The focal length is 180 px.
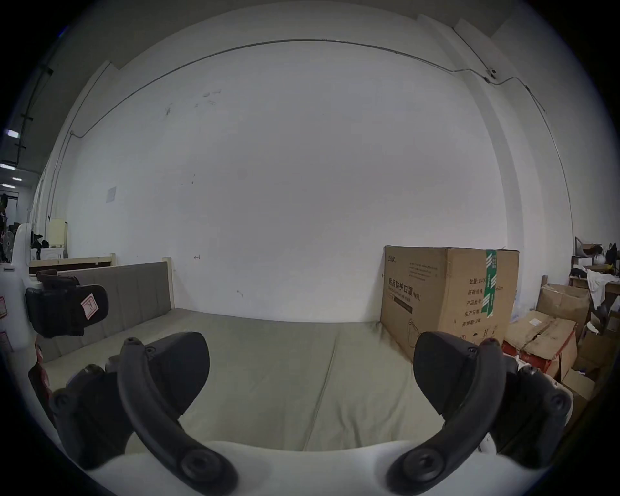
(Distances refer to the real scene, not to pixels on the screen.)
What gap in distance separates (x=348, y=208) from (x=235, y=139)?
3.108 ft

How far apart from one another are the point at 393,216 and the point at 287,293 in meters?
0.834

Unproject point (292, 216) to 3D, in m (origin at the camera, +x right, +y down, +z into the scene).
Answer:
(-0.110, -0.198, 1.114)

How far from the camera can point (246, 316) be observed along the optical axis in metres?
1.127

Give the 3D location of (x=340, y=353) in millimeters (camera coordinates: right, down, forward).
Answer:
(137, 476, 736)

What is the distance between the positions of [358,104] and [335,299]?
1417mm

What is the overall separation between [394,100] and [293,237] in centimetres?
137.9

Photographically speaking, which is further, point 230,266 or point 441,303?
point 230,266

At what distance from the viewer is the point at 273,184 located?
1112 millimetres

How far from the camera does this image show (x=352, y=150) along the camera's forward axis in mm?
1091

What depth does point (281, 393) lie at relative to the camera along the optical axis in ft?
1.549

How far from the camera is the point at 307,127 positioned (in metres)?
1.095

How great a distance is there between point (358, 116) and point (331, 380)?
60.96 inches

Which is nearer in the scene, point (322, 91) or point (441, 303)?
point (441, 303)

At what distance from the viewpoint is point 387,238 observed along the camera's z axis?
110.1cm

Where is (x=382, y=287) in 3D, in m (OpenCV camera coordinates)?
(0.471, 0.256, 1.109)

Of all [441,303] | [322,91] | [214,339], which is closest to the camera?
[441,303]

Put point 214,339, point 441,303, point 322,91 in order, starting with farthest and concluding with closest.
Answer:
point 322,91
point 214,339
point 441,303

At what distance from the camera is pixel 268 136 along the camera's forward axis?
110.4 centimetres

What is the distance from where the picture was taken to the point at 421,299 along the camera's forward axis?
64.2 centimetres

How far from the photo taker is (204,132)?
3.655ft

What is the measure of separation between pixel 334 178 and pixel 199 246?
1019 millimetres
